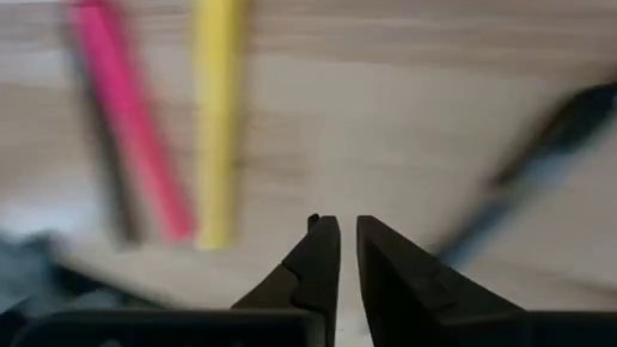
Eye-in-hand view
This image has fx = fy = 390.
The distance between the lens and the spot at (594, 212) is 11.8 cm.
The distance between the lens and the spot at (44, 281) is 30.7 cm.
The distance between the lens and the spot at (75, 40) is 18.4 cm.
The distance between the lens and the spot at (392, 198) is 14.6 cm.
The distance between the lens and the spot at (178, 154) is 18.6 cm.
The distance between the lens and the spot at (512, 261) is 13.6 cm.
